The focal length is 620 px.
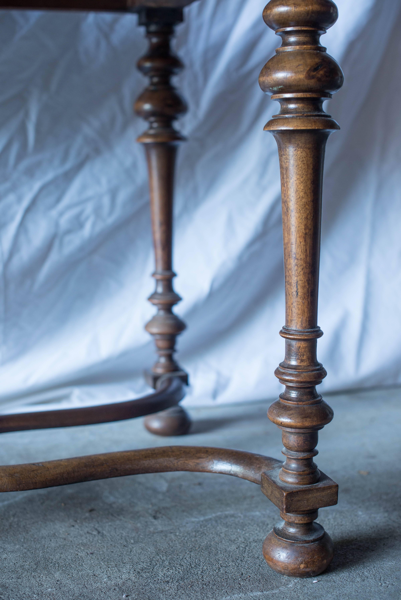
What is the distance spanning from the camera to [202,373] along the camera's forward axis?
1390 millimetres

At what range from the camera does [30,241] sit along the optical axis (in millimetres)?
1324

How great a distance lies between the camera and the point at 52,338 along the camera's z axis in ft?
4.49

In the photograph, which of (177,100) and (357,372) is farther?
(357,372)

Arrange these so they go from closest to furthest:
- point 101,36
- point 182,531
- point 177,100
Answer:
point 182,531 < point 177,100 < point 101,36

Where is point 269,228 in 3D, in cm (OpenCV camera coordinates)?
(15, -16, 137)

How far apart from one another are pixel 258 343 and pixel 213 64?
63 centimetres

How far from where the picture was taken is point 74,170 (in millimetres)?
1340

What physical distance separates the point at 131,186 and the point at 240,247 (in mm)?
275

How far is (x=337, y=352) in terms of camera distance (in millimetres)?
1399

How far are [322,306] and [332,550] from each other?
81 centimetres

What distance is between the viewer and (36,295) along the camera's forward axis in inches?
53.4

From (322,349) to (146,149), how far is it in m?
0.62

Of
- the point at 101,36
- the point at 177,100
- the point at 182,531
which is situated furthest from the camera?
the point at 101,36

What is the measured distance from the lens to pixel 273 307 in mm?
1433

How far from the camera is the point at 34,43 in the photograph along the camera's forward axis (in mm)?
1279

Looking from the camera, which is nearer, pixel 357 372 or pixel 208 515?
pixel 208 515

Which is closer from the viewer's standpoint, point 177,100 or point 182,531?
point 182,531

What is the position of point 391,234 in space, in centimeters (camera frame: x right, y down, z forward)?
(44, -15, 142)

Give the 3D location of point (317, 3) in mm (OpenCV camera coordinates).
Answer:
(110, -277, 578)

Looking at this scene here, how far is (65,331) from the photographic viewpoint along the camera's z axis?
137cm

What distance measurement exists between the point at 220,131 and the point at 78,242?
400mm

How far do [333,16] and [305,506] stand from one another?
49 cm
